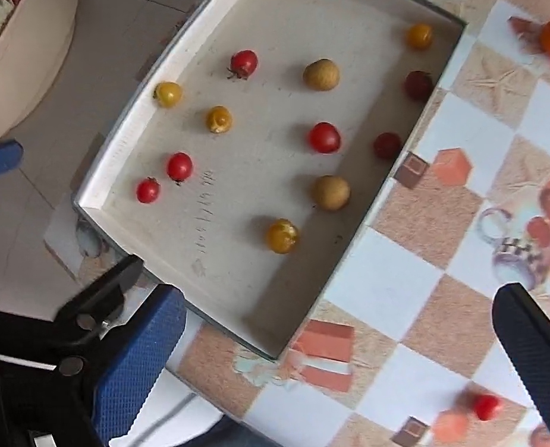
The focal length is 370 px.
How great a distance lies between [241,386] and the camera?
0.880 ft

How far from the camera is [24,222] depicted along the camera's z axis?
3.521 ft

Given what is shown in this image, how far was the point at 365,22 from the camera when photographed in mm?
273

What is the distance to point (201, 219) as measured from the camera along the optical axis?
0.935 feet

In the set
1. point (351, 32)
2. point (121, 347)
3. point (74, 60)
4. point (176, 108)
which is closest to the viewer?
point (121, 347)

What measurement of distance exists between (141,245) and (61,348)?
0.20m

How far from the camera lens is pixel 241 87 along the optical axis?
0.950 feet

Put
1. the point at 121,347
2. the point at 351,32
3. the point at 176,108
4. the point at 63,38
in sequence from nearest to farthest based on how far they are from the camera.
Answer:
1. the point at 121,347
2. the point at 351,32
3. the point at 176,108
4. the point at 63,38

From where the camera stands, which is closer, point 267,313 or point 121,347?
point 121,347

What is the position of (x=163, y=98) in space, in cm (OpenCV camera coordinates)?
(-9.7, -10.2, 28.8)

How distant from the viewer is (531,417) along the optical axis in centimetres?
21.5

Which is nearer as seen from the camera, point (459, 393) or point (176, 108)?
point (459, 393)

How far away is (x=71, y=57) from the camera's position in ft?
3.63

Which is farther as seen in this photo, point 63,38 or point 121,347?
point 63,38

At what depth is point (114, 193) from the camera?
0.31 metres

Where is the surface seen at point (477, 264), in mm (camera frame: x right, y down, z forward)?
(147, 33, 240)

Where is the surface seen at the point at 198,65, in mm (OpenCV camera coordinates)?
(-73, -138, 303)

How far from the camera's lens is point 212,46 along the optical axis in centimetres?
30.2

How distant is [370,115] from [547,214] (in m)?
0.17

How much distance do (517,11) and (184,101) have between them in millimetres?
322

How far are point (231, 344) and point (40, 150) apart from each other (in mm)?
1197

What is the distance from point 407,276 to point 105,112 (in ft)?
3.53

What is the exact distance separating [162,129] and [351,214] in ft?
0.58
